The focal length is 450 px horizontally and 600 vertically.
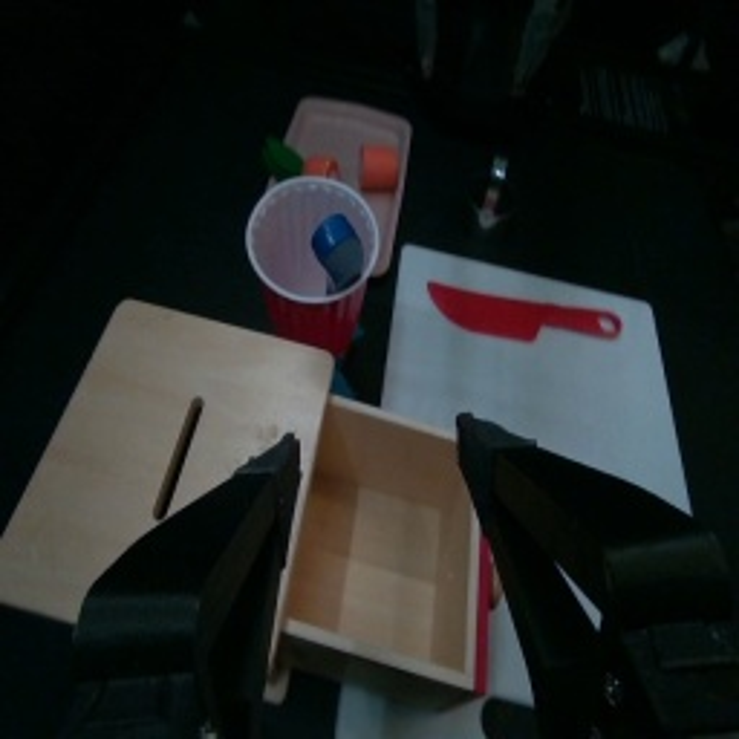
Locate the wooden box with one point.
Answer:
[391,549]

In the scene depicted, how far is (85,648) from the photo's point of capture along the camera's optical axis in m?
0.07

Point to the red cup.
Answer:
[310, 255]

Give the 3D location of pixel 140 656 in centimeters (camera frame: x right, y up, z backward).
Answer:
(-3.5, -3.3, -6.9)

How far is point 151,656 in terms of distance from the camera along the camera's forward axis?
2.70 inches

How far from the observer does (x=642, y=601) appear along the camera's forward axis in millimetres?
71

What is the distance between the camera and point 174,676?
0.07 meters

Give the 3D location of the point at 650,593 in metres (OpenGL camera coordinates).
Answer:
(0.045, -0.026, -0.071)

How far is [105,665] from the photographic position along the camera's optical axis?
0.07 m

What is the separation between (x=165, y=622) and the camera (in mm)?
69

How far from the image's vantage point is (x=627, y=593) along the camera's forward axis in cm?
7.1

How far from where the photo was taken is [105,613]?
7.0 centimetres
